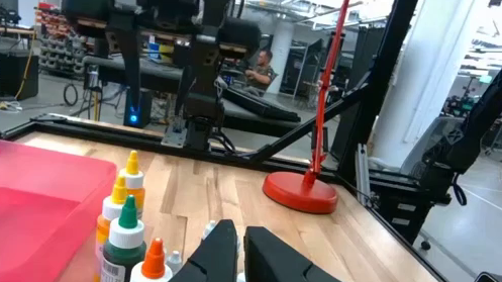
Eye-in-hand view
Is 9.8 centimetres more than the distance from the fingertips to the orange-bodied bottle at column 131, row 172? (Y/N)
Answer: N.
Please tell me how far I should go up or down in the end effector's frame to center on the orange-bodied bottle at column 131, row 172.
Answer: 3.9 centimetres down.
